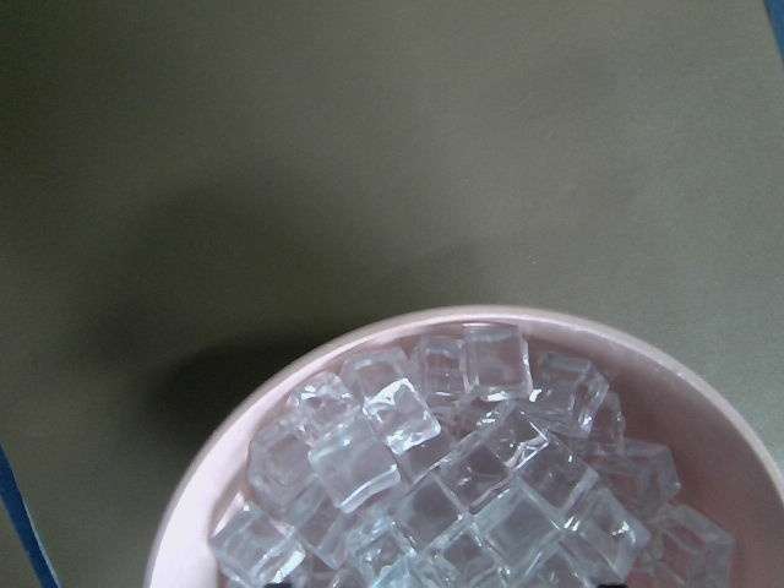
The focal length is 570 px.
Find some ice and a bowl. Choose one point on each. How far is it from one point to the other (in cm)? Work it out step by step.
Ice: pixel (496, 348), depth ≈ 20.3 cm
Bowl: pixel (730, 477), depth ≈ 18.6 cm
Offset in the image plane ≈ 8.4 cm
Depth offset = 20.3 − 18.6 = 1.7 cm
Distance = √(offset in the image plane² + depth offset²) = √(8.4² + 1.7²) = 8.6 cm
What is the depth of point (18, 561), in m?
0.265
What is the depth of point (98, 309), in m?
0.256
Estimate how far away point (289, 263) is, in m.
0.256
